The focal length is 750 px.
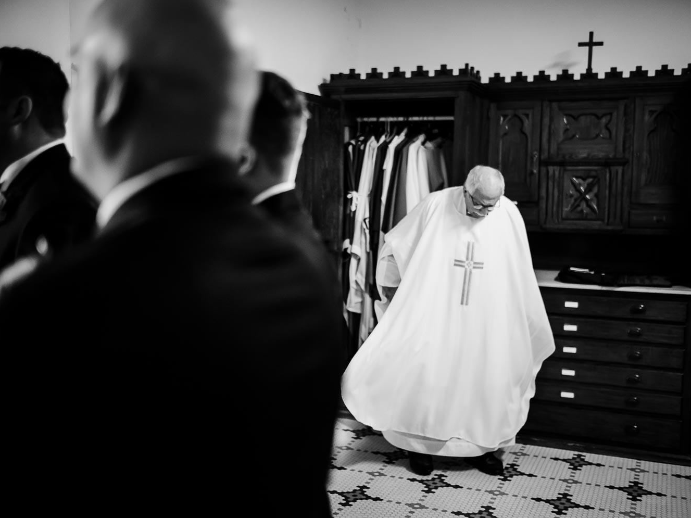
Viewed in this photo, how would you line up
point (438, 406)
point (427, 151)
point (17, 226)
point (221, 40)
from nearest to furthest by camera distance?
1. point (221, 40)
2. point (17, 226)
3. point (438, 406)
4. point (427, 151)

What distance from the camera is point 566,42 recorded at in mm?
4769

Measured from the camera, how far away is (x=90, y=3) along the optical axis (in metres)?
2.58

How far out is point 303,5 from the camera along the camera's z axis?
440 cm

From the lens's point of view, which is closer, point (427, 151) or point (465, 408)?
point (465, 408)

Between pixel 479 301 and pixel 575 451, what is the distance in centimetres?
110

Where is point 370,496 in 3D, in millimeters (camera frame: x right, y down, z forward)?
(116, 1098, 3446)

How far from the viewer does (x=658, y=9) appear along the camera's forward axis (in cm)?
458

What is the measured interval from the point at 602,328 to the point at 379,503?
1610 millimetres

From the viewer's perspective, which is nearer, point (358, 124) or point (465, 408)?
point (465, 408)

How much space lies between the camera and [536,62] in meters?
4.85

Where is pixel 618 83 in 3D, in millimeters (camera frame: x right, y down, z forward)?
(1533, -986, 4169)

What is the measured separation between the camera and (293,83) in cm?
427

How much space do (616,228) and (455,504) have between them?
1.88 metres

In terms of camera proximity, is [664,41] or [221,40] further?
[664,41]

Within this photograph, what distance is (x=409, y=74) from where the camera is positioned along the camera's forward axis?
17.1 feet

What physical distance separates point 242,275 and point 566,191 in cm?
403

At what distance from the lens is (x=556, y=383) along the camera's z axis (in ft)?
13.7

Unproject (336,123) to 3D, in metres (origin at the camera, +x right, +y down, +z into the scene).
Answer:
(-0.06, -0.81, 4.45)

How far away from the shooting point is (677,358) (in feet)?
13.0

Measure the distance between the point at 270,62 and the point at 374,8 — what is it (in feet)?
5.24

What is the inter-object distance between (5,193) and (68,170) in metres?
0.11

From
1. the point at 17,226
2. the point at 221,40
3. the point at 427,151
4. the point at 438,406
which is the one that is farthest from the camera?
the point at 427,151
